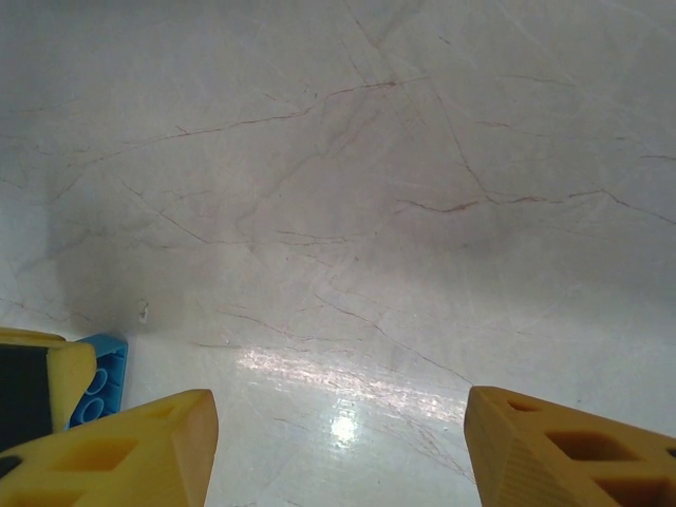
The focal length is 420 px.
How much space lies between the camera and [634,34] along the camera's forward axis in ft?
0.431

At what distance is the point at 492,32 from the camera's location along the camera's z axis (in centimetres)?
14.5

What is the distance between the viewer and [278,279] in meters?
0.181

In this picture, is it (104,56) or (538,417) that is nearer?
(538,417)

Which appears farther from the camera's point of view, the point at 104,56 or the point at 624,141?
the point at 104,56

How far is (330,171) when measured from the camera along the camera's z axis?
0.169 metres

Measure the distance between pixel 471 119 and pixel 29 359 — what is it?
0.591 feet

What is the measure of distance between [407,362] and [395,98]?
0.103 m

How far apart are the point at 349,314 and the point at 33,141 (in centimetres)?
19.8

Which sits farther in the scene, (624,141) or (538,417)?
(624,141)

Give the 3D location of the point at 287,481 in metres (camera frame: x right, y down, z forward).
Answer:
(-0.021, 0.103, 0.188)

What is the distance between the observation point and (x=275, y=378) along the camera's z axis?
0.610 ft

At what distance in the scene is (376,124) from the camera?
16.1cm

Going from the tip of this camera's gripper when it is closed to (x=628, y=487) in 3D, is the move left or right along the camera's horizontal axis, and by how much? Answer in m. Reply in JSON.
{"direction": "right", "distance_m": 0.040}

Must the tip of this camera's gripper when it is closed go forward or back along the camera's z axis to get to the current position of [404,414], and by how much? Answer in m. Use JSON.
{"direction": "forward", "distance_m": 0.075}

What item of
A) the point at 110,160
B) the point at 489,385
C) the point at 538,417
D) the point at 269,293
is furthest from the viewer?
the point at 110,160

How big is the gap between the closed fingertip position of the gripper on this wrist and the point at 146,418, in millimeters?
40

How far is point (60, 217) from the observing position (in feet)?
0.728

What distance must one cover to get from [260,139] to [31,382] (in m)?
0.126

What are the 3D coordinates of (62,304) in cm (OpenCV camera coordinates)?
(-14.9, 2.7, 22.7)

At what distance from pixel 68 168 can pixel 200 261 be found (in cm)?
9.5

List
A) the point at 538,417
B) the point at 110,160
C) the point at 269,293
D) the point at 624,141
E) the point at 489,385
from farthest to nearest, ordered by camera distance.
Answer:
the point at 110,160, the point at 269,293, the point at 489,385, the point at 624,141, the point at 538,417

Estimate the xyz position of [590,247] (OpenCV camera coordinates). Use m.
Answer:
(0.088, -0.002, 0.140)

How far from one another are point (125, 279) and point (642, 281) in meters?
0.221

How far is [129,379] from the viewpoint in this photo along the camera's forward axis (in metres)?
0.215

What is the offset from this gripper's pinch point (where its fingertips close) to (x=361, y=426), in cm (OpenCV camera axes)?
(1.1, 3.7, 8.1)

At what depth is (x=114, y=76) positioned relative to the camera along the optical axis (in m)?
0.202
